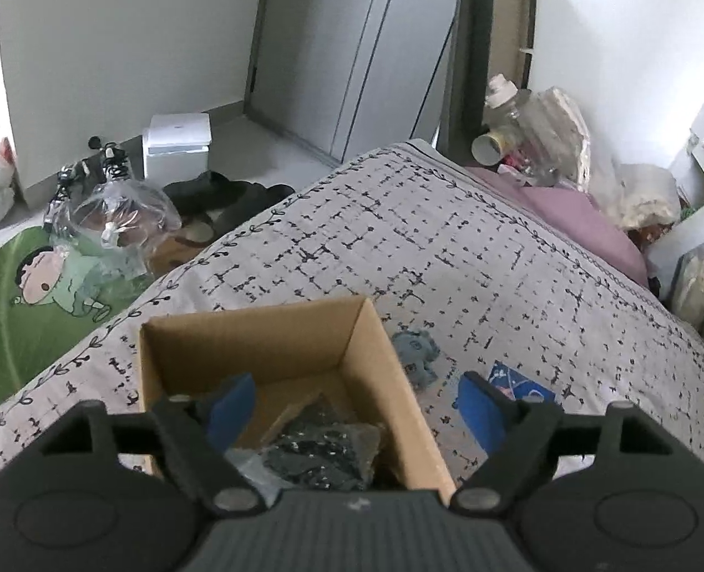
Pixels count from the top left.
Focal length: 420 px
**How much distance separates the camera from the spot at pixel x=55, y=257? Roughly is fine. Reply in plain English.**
From the lens, the spot at pixel x=55, y=257 is about 86 centimeters away.

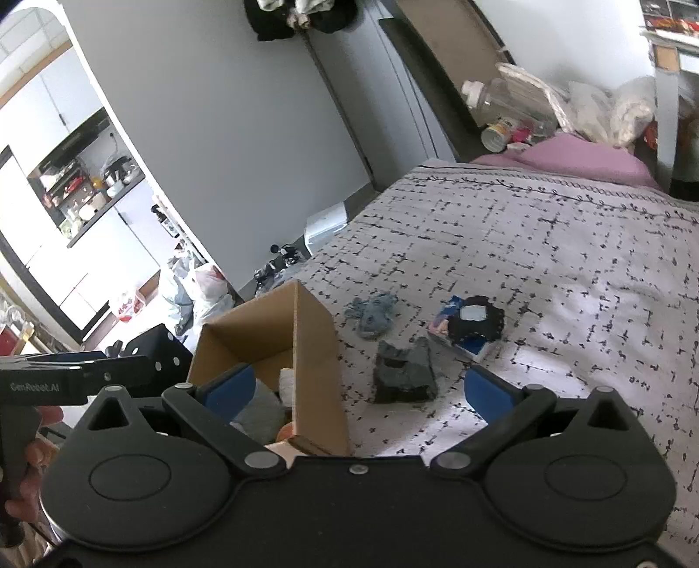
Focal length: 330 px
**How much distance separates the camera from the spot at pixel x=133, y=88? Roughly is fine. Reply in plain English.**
From the lens, the spot at pixel x=133, y=88 is about 86 centimeters away.

